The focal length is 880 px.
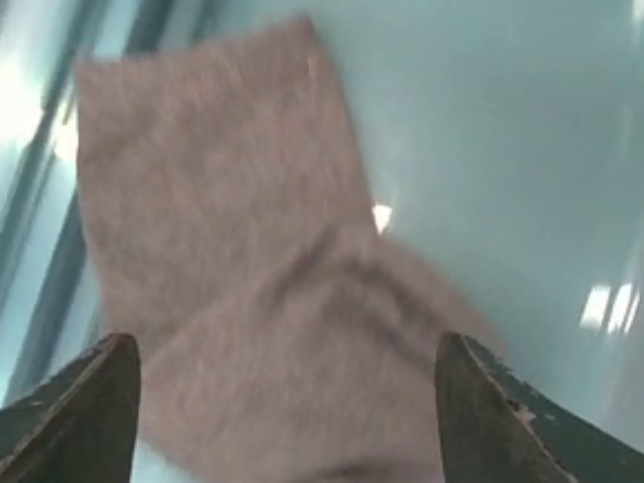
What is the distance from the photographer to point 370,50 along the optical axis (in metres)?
0.266

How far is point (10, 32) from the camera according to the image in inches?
10.53

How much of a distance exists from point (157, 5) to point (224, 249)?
0.079m

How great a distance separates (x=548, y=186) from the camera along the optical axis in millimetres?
264

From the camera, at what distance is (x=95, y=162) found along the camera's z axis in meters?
0.256

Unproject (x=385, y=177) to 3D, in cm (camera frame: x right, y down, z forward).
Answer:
(1.9, -1.8, 26.4)

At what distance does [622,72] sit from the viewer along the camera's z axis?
266 mm

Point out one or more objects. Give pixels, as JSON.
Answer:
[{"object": "sock", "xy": [253, 289]}]

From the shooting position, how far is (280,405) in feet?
0.776

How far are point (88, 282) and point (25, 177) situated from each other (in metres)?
0.038

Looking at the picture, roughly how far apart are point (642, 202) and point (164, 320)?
145 mm

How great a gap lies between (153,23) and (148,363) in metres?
0.104

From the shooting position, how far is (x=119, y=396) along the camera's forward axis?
13.2cm

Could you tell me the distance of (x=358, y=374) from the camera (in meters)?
0.239

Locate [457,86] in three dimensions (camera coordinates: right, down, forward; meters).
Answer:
(0.040, -0.046, 0.266)
